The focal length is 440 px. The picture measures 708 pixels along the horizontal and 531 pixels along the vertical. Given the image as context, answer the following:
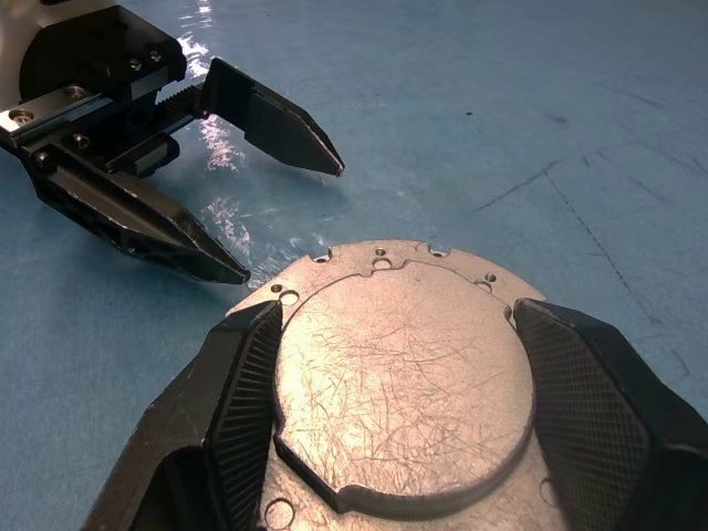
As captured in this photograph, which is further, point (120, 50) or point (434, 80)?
point (434, 80)

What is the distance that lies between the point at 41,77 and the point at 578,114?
259 millimetres

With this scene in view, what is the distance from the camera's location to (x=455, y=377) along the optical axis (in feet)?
0.309

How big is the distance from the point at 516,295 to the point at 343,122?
0.545ft

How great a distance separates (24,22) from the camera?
14.1 centimetres

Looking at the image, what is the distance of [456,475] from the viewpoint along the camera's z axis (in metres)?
0.080

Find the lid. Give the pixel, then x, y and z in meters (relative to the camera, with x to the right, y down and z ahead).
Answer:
[398,383], at (0.010, 0.025, 0.093)

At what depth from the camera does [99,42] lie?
5.84 inches

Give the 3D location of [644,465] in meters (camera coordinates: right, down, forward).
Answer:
(0.041, 0.028, 0.061)

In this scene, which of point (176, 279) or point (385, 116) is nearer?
point (176, 279)

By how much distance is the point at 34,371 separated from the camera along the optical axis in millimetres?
143

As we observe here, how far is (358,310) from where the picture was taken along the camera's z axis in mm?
108

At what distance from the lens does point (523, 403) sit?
0.091 metres

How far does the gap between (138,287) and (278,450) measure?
10.8cm

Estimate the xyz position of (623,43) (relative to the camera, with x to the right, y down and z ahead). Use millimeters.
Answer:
(200, -165, 317)

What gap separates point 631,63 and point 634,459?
0.323 meters

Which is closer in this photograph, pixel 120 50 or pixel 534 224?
pixel 120 50

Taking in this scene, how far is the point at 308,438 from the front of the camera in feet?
0.277
